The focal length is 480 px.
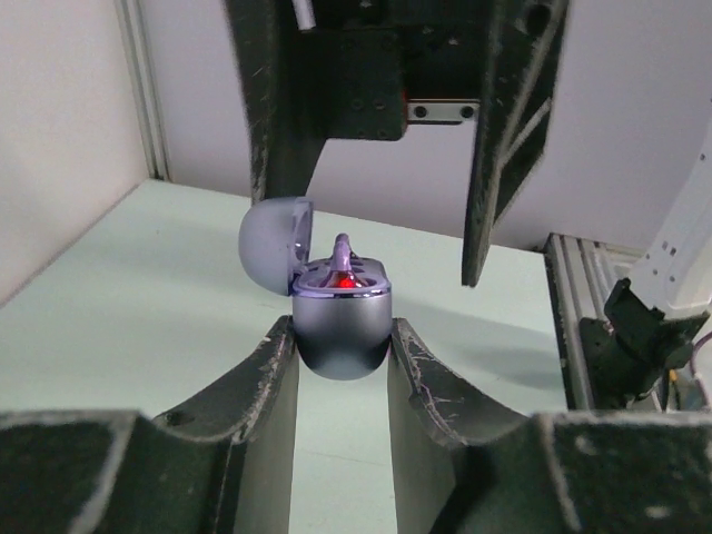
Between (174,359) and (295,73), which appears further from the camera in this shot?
(174,359)

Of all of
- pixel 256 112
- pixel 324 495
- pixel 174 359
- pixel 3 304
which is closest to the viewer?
pixel 256 112

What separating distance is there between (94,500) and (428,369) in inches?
2.98

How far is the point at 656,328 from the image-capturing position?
0.485 meters

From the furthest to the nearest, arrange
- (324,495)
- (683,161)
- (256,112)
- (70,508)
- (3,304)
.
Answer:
1. (683,161)
2. (3,304)
3. (324,495)
4. (256,112)
5. (70,508)

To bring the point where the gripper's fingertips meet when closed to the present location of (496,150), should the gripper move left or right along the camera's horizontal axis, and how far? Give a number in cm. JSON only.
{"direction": "right", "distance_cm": 4.6}

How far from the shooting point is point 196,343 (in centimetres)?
57.9

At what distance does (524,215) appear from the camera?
2.712ft

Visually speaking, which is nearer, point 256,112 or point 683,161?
point 256,112

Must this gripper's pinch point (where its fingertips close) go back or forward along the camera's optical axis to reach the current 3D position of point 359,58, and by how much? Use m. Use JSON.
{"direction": "forward", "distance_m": 0.042}

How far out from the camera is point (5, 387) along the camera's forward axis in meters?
0.506

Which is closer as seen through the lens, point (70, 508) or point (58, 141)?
point (70, 508)

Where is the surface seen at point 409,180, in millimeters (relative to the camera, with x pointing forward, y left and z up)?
(825, -93, 148)

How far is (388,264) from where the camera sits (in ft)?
2.399

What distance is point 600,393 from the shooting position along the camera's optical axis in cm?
56.6

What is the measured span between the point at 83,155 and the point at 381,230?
1.534ft

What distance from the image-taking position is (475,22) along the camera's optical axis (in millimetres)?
174

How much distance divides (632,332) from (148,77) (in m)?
0.799

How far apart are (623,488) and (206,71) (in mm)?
861

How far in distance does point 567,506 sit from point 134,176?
0.918 metres

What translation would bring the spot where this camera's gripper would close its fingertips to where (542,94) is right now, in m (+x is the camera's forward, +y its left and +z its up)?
(0.025, -0.070, 0.082)

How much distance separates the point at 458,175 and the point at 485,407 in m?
0.762

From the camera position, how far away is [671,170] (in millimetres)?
732

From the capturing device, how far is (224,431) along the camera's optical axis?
0.223 ft

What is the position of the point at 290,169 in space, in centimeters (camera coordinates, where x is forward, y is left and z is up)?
(18.4, 2.5, 3.7)

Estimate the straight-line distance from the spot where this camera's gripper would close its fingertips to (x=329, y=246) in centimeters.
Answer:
60.9

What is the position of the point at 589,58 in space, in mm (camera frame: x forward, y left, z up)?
(661, -323, 289)
